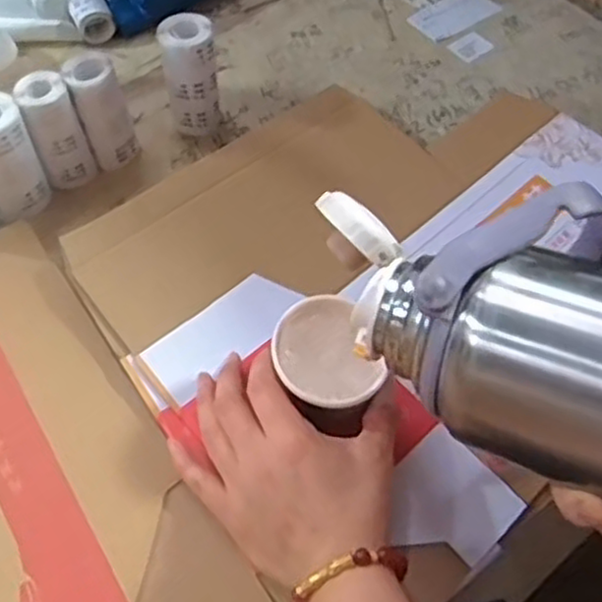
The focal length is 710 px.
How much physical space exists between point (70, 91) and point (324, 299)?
0.26 m

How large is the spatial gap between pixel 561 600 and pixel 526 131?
1.245 feet

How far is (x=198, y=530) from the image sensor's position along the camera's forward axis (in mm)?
440

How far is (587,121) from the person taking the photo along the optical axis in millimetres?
658

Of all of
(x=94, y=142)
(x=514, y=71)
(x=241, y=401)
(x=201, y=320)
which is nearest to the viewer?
(x=241, y=401)

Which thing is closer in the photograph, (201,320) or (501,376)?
(501,376)

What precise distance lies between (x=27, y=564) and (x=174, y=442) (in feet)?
0.34

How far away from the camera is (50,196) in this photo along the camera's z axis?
0.58m

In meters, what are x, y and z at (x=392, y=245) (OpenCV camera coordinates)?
(0.046, -0.029, 0.363)

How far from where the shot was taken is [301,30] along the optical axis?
70.0cm

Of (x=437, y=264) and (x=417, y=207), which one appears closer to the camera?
(x=437, y=264)

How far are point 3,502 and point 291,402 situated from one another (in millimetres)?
185

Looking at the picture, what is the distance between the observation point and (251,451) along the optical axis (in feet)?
1.36

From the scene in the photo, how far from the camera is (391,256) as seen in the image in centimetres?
35.8

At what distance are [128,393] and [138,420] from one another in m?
0.02

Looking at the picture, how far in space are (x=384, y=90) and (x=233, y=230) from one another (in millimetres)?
225

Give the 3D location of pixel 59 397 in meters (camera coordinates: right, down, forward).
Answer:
(-0.161, 0.063, 0.475)

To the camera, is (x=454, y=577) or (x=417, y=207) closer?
(x=454, y=577)

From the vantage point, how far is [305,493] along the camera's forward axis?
0.40m

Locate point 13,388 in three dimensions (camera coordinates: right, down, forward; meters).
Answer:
(-0.193, 0.057, 0.476)

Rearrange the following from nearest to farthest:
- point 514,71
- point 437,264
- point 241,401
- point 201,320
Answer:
point 437,264
point 241,401
point 201,320
point 514,71

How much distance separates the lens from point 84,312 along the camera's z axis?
0.50 m

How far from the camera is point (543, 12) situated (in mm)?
744
